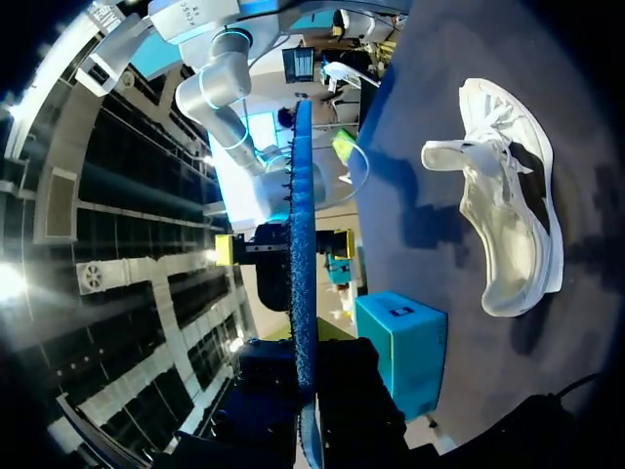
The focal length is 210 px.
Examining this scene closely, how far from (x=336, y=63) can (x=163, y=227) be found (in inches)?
185.57

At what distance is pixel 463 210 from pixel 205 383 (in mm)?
6083

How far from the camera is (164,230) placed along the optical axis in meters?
3.907

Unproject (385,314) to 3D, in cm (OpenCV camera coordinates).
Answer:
(18.6, 18.6, 46.9)

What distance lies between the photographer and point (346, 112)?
5.528ft

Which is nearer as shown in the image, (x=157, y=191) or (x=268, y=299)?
(x=268, y=299)

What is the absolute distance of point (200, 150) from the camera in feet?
17.261

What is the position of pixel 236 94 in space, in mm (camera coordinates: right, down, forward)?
(-169, -333, 366)

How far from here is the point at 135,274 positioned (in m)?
2.911

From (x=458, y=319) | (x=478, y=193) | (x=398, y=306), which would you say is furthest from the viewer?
(x=398, y=306)

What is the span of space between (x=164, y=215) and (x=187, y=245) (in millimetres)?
1049

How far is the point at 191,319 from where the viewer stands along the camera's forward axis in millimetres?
4248

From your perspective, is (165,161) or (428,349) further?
(165,161)

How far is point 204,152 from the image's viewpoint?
17.778 feet

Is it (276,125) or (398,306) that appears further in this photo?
(276,125)

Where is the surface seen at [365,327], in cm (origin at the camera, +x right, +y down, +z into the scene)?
(20.6, 33.1, 70.6)

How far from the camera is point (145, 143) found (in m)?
3.174

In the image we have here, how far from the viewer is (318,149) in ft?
7.067

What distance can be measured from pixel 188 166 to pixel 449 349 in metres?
6.247

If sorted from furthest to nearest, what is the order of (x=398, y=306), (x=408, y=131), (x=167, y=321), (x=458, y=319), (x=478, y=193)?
(x=167, y=321) > (x=398, y=306) > (x=408, y=131) > (x=458, y=319) > (x=478, y=193)

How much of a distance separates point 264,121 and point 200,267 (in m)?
4.607

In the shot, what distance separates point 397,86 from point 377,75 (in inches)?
78.81

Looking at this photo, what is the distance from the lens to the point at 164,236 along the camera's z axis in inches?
153.09
